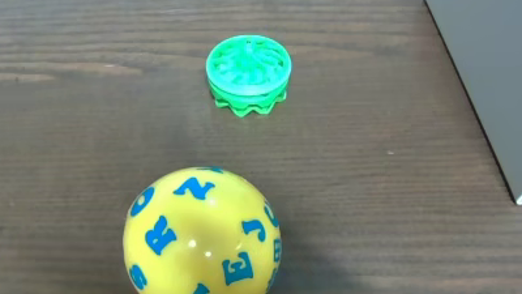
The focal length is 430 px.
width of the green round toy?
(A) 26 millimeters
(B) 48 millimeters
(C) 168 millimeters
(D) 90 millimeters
(B) 48 millimeters
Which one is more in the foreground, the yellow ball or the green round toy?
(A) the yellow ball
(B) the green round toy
(A) the yellow ball
